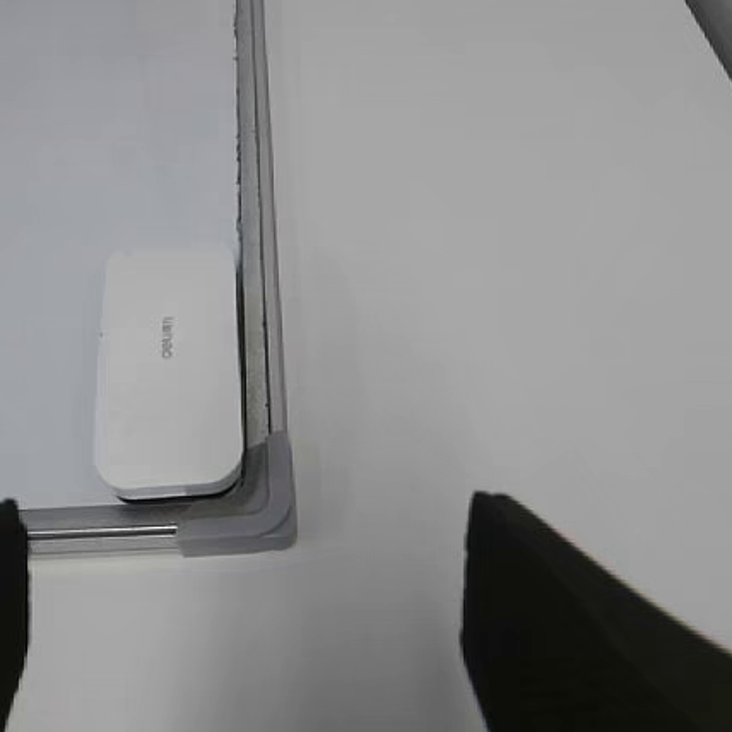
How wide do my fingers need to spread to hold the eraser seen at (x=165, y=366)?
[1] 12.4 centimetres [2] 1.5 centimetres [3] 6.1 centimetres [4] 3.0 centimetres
[3] 6.1 centimetres
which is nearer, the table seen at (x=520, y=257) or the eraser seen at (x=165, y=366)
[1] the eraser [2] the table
[1] the eraser
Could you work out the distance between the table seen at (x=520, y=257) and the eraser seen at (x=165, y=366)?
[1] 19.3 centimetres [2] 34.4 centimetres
[1] 19.3 centimetres
